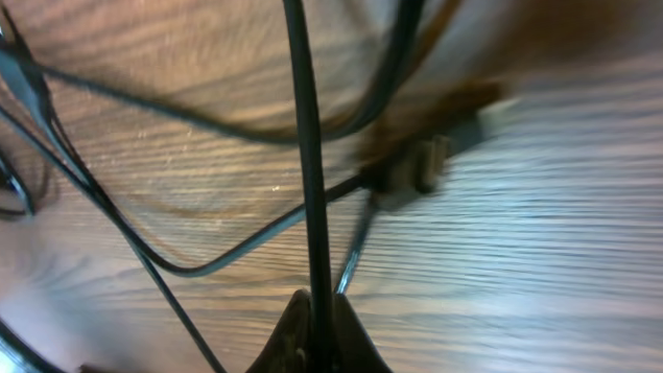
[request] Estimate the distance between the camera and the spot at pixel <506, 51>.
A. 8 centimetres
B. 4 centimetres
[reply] A. 8 centimetres
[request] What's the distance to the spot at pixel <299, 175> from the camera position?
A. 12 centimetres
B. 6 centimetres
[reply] A. 12 centimetres
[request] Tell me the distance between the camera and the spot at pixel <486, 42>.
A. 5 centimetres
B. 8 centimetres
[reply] B. 8 centimetres
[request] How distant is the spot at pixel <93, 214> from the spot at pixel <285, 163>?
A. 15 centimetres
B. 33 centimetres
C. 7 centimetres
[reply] A. 15 centimetres
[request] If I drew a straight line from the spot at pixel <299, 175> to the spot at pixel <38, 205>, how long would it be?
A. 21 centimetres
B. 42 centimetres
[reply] A. 21 centimetres
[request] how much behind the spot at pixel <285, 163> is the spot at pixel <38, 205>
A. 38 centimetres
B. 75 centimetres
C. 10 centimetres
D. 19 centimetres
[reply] C. 10 centimetres
